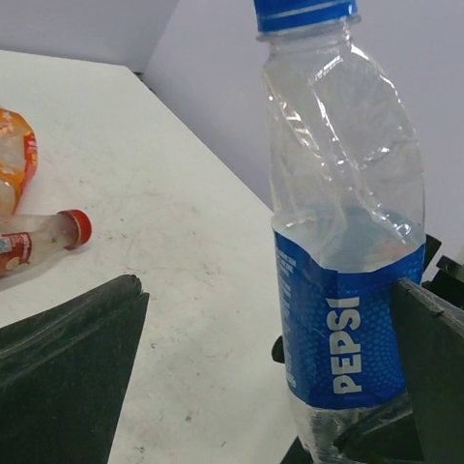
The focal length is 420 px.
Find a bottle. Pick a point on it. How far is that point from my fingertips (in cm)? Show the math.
Where the fingertips would meet: pixel (264, 284), depth ~ 14.9 cm
Bottle: pixel (345, 154), depth ~ 13.8 cm
Forward = object depth - fingertip depth = 13.8 - 14.9 = -1.1 cm
Right of the fingertips ~ 2.7 cm
Down from the fingertips ~ -4.4 cm
Total distance = sqrt(forward**2 + right**2 + down**2) = sqrt((-1.1)**2 + 2.7**2 + (-4.4)**2) = 5.3 cm
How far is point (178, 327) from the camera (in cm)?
47.1
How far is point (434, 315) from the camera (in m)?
0.106
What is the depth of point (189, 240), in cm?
59.0
